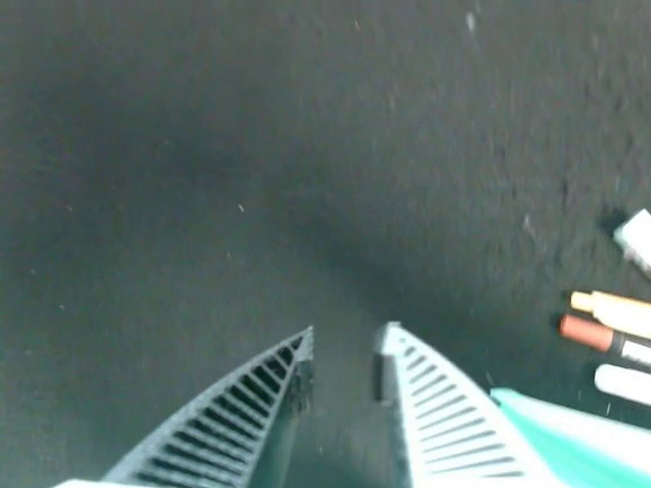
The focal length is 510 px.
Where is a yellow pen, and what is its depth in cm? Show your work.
Position in the image: (638, 317)
Edges: (642, 336), (650, 303)
Apparent span = √((650 − 642)² + (336 − 303)²) = 34 px
True span ≈ 1.8 cm
Depth = focal length × true span / apparent span = 510 × 1.8 / 34 = 27.0 cm
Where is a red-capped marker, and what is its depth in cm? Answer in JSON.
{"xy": [587, 330], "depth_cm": 27.6}
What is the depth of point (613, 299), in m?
0.274
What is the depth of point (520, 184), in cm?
28.6
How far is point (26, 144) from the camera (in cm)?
31.0
